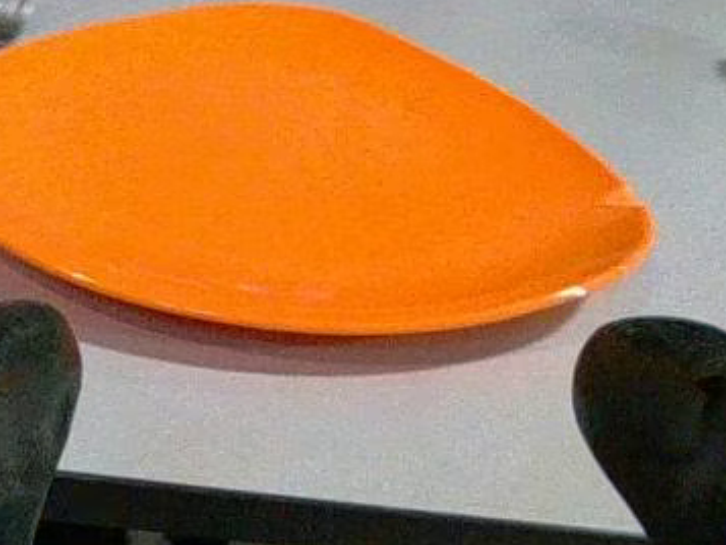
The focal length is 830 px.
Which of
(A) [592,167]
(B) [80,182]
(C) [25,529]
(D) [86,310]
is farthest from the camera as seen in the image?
(A) [592,167]

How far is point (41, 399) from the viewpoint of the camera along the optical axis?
84 millimetres

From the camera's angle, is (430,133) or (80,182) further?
(430,133)

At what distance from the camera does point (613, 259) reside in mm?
240

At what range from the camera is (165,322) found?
0.670 ft

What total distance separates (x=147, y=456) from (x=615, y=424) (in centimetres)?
10.4

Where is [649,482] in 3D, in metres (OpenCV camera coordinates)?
(0.031, 0.023, 0.093)

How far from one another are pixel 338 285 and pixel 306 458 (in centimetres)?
6.2

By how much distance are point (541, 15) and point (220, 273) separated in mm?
361

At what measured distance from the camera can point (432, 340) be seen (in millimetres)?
220

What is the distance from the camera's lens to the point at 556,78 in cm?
41.8

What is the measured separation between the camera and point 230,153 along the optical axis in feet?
0.93

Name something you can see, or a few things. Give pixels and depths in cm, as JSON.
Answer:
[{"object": "plate", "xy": [269, 159], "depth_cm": 28.3}]

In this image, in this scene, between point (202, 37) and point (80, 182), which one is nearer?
point (80, 182)

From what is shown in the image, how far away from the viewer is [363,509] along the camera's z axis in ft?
0.56

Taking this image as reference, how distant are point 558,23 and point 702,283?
0.27 m

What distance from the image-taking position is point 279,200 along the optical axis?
262 millimetres

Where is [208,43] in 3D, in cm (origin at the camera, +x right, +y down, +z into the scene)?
(-6.6, -9.7, 34.4)
